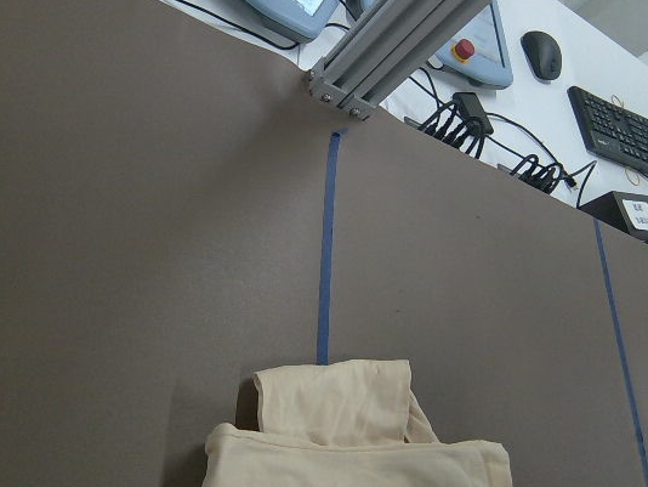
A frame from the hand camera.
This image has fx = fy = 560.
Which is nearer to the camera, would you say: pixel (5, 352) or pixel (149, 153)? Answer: Pixel (5, 352)
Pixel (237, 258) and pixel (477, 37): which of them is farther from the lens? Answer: Pixel (477, 37)
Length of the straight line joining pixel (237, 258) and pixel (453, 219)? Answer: 25.0cm
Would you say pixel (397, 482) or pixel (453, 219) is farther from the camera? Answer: Pixel (453, 219)
